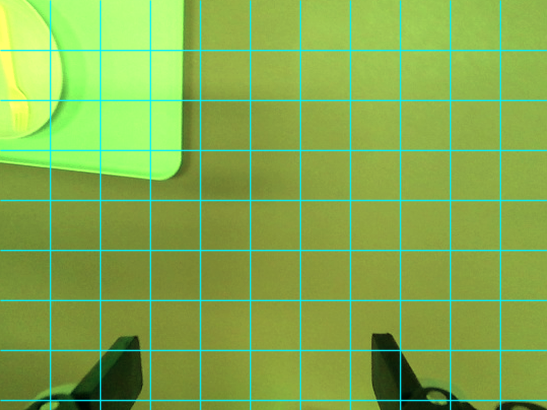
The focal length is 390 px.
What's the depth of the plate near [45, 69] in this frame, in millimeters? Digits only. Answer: 519
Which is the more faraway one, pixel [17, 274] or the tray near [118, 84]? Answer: pixel [17, 274]
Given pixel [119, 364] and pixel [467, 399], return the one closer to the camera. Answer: pixel [119, 364]
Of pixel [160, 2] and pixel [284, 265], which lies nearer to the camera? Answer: pixel [160, 2]
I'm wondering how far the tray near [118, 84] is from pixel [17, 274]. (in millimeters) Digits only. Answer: 365
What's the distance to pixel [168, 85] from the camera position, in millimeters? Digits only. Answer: 511
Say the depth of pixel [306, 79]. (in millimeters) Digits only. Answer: 493
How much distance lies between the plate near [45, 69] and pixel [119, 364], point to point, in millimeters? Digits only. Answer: 517
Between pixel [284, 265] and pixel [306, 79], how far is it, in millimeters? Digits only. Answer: 266
